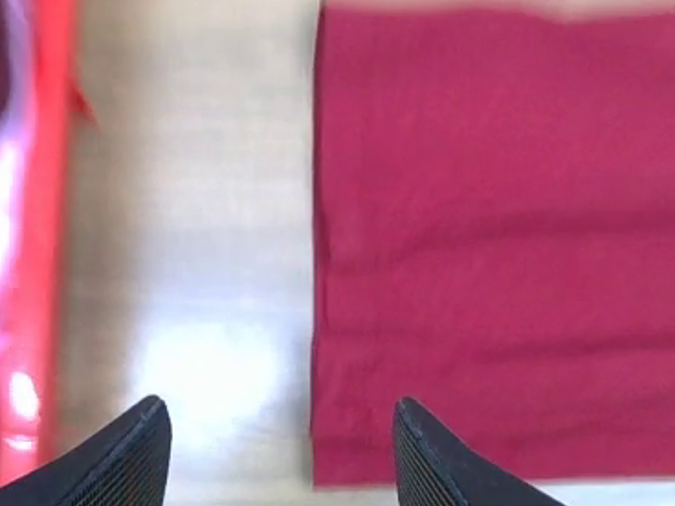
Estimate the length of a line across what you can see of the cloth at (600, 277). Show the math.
Physical size ≈ 23.2 cm
Edge pixels: (600, 15), (600, 475)
Apparent size = 475 − 15 = 460 px
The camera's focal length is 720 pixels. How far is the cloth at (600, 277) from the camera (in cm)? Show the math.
Distance from the camera = focal length × physical size ÷ apparent size = 720 × 23.2 ÷ 460 = 36.3 cm
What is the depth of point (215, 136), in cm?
35.3
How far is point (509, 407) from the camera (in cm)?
33.7
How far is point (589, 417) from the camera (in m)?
0.34
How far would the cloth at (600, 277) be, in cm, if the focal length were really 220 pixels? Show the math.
Distance from the camera = focal length × physical size ÷ apparent size = 220 × 23.2 ÷ 460 = 11.1 cm
